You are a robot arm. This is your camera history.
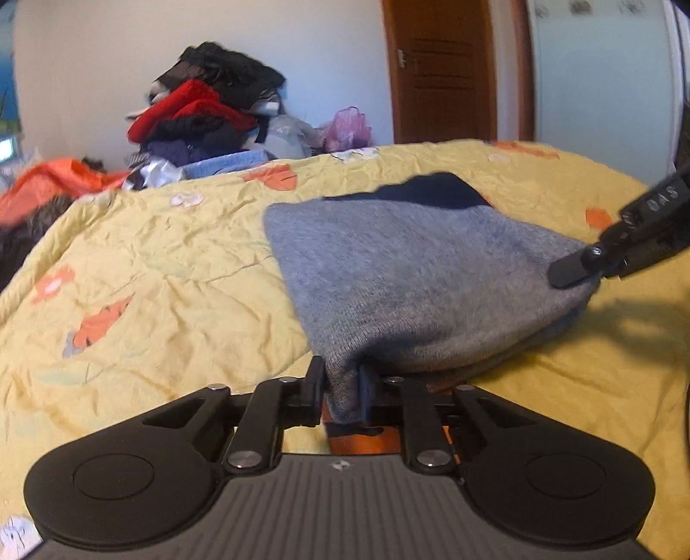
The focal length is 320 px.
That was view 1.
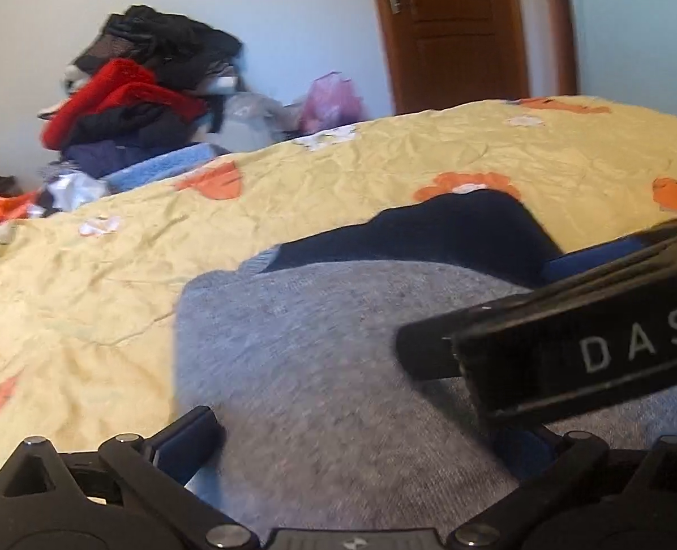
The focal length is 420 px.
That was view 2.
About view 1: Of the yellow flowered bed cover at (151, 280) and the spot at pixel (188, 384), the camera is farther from the yellow flowered bed cover at (151, 280).
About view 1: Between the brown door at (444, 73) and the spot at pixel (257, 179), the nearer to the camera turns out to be the spot at pixel (257, 179).
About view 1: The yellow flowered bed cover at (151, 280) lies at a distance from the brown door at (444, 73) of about 2.456 m.
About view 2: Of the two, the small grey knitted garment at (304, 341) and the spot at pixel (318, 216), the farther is the spot at pixel (318, 216).
